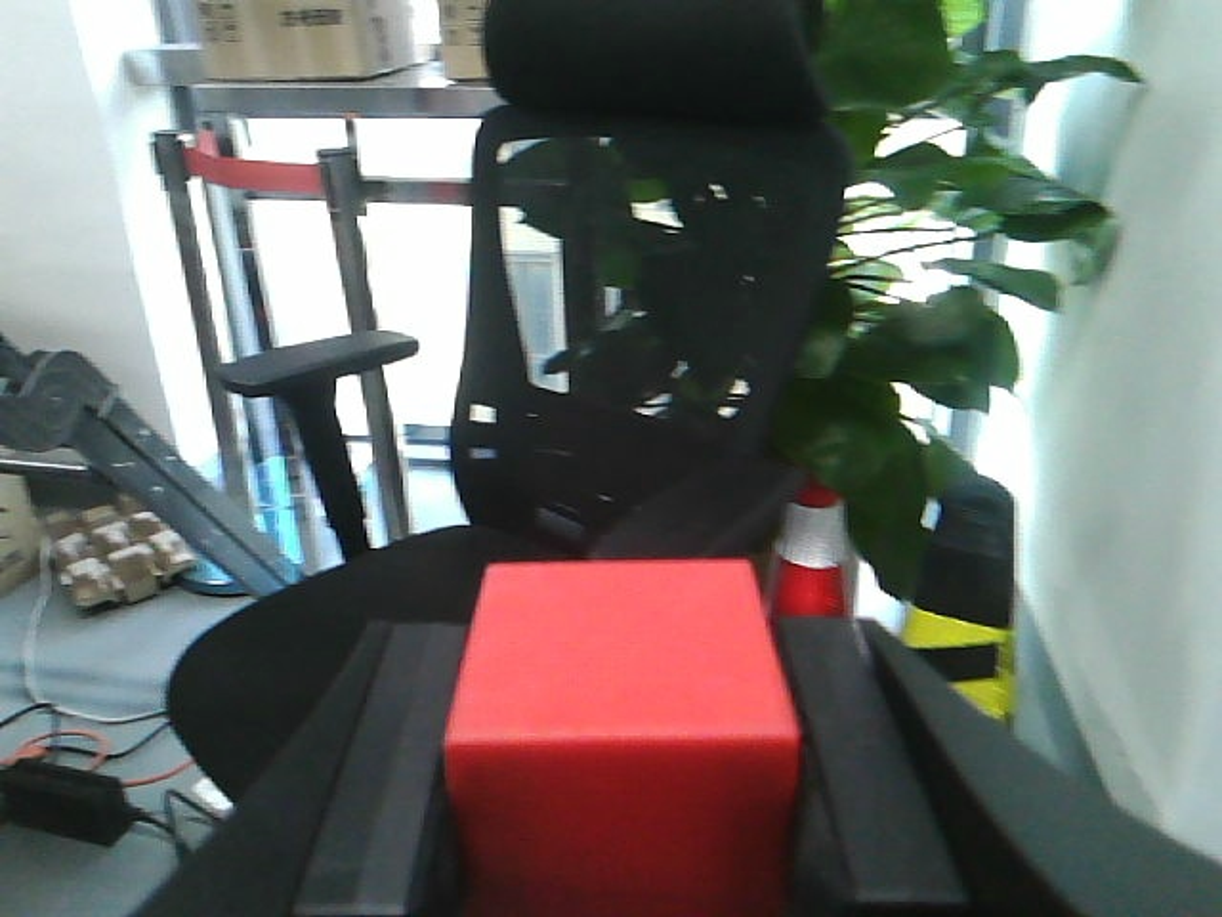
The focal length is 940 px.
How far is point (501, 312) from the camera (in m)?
1.119
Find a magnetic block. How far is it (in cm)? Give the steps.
Position in the image: (621, 747)
Opposite edges: (445, 738), (800, 738)
Apparent size = 800 - 445 = 355 px
Actual size: about 3.0 cm
Distance = focal length * actual size / apparent size = 940 * 3.0 / 355 = 7.9 cm
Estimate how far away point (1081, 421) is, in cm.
131.5
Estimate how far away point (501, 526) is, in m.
1.178
